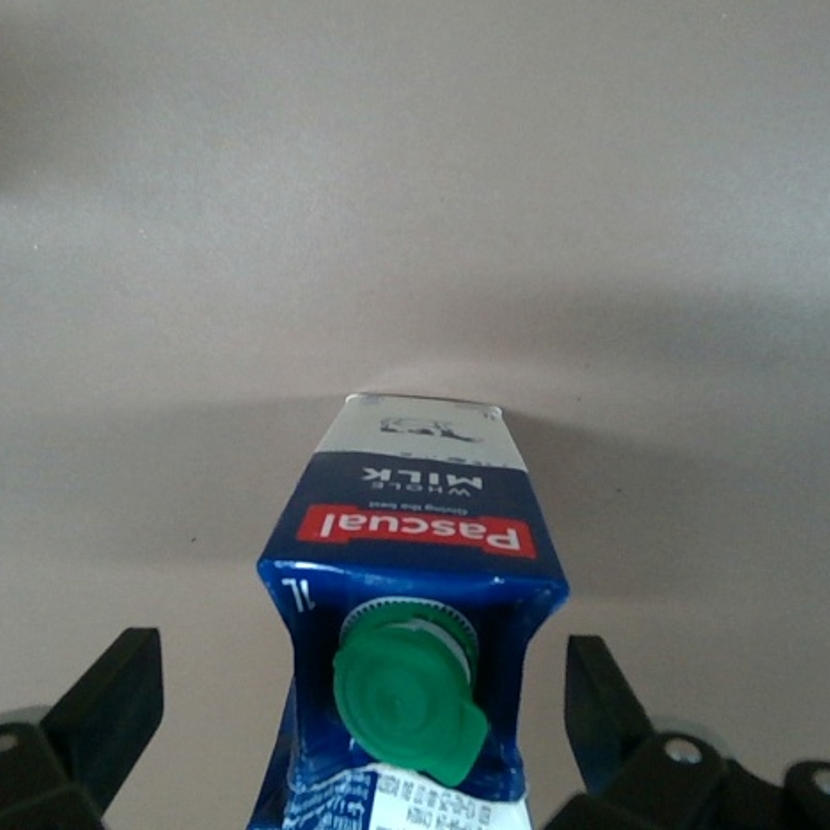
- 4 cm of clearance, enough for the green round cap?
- Yes
